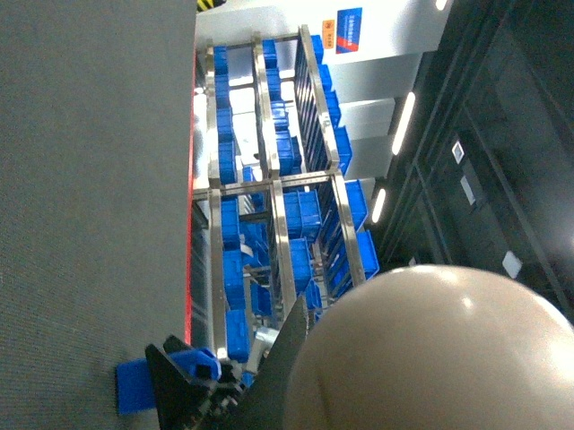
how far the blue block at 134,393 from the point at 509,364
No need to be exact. 36cm.
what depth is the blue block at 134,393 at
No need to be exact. 35cm.
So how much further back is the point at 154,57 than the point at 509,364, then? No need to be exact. 56cm.
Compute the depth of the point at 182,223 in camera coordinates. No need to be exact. 69cm.
